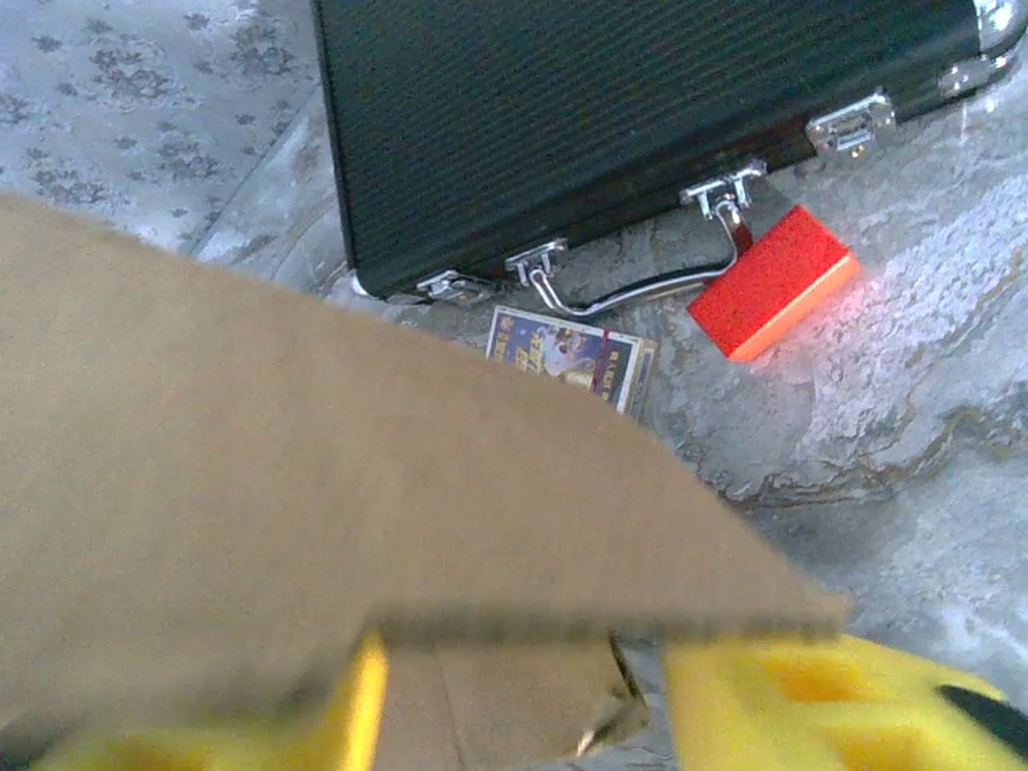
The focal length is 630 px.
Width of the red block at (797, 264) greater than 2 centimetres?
Yes

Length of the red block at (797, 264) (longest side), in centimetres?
About 5.9 centimetres

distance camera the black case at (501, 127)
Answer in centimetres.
About 28.0 centimetres

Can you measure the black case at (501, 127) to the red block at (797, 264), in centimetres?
About 14.0 centimetres

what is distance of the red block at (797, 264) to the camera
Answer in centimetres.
About 24.3 centimetres

